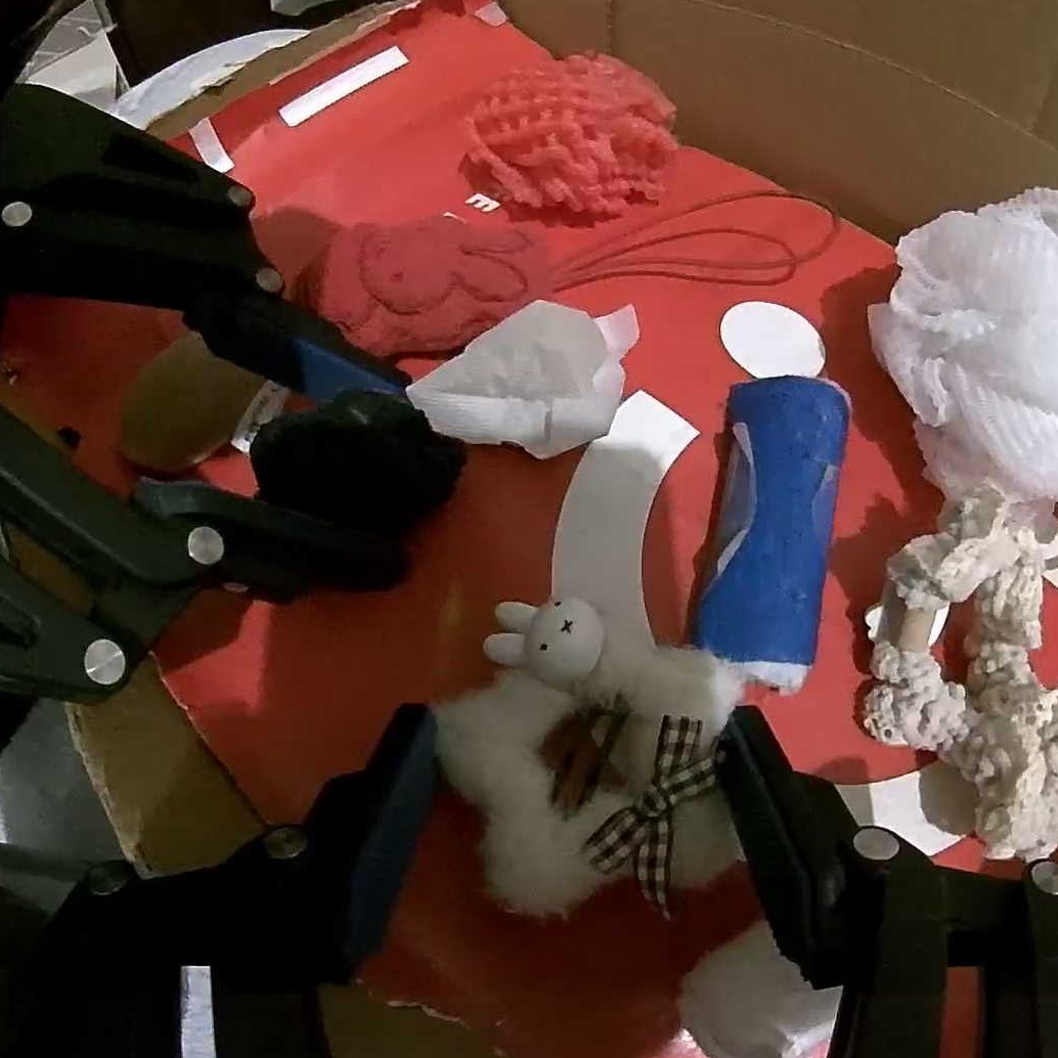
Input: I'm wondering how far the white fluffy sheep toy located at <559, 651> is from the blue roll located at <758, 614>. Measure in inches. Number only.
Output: 1.6
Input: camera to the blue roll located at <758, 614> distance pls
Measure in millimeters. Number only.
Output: 121
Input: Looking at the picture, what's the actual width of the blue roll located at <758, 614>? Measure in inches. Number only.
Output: 1.0
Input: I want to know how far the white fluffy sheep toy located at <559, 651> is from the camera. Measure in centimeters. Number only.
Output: 11.3
